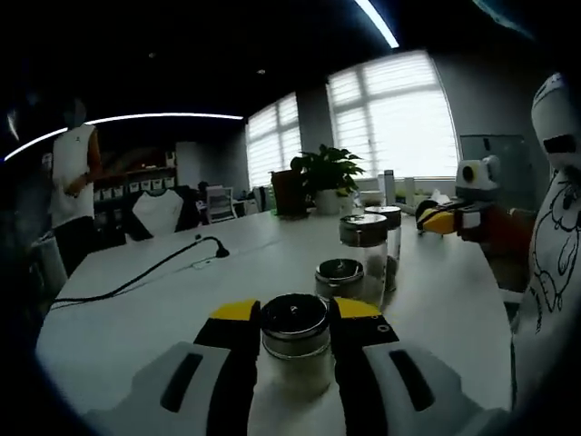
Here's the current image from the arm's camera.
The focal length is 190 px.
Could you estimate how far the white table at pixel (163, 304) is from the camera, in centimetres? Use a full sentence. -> Looking through the camera, the white table at pixel (163, 304) is about 24.0 cm away.
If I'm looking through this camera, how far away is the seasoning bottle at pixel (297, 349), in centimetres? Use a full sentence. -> The camera's distance to the seasoning bottle at pixel (297, 349) comes out to 9.8 cm.
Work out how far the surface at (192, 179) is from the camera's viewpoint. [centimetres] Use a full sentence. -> In this image, the depth of the surface at (192, 179) is roughly 444.5 cm.
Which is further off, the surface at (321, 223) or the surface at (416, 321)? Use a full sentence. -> Looking at the surface at (321, 223) and the surface at (416, 321), the one further back is the surface at (321, 223).
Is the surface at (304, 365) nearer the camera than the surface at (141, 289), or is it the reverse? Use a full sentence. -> Weighing the surface at (304, 365) against the surface at (141, 289) for camera distance, the nearer is the surface at (304, 365).
